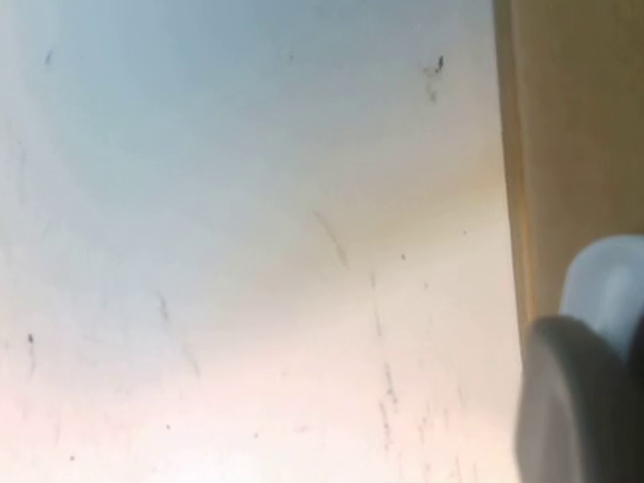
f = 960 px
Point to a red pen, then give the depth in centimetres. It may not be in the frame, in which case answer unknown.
unknown
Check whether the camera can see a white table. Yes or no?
yes
